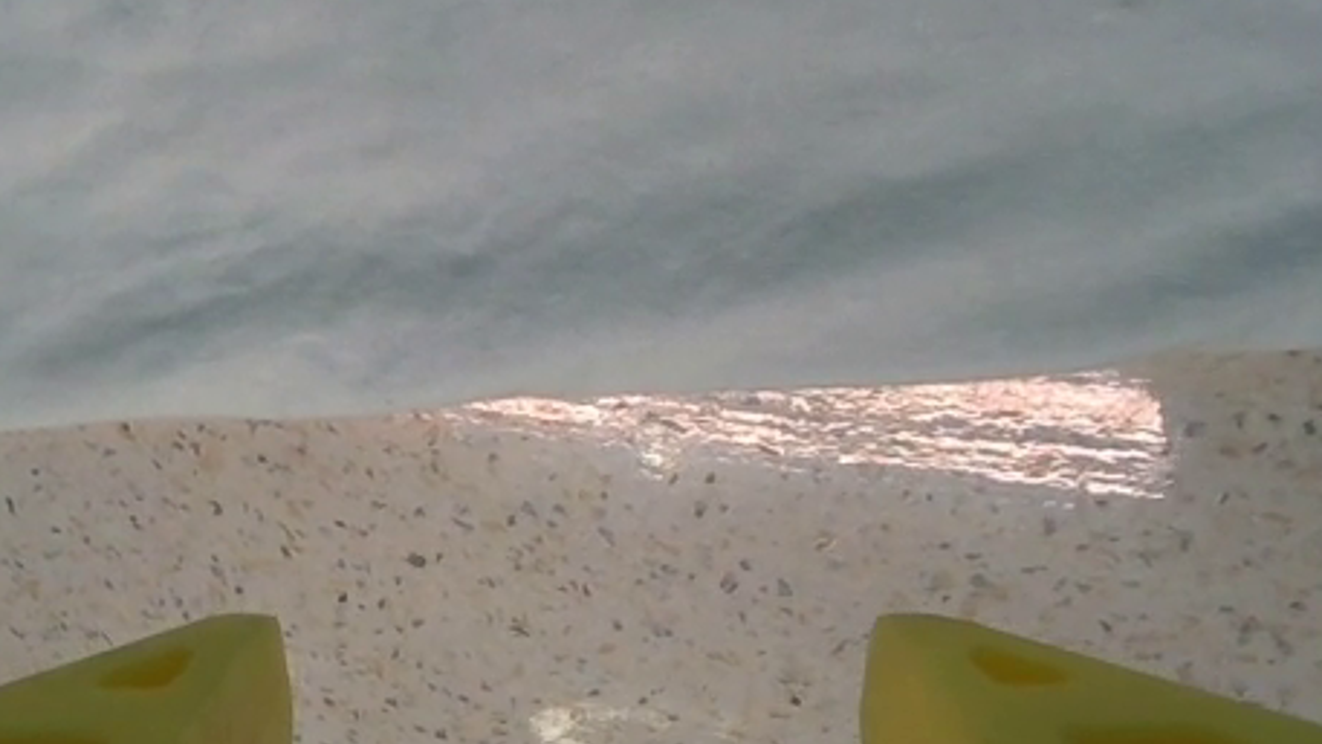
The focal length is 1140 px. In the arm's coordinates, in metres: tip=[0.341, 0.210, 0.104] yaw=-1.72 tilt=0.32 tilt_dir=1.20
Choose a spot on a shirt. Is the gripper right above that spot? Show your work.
Shirt: pixel (585, 120)
Going straight down, the gripper lands at: (757, 251)
Gap right in the image: about -0.028 m
Gap up in the image: about 0.019 m
Image right, in the arm's axes = (cos(yaw), sin(yaw)) = (cos(-1.72), sin(-1.72)) = (-0.149, -0.989)
Image up, in the arm's axes = (-sin(yaw), cos(yaw)) = (0.989, -0.149)
Move = gap right * image right + gap up * image up = -0.028 * (-0.149, -0.989) + 0.019 * (0.989, -0.149) = (0.023, 0.025) m
Target = tip + move = (0.341, 0.210) + (0.023, 0.025) = (0.364, 0.235) m
Distance to move = sqrt(0.023^2 + 0.025^2) = 0.034 m
Lined up (within 0.02 m)? 0.034 >= 0.02, so no
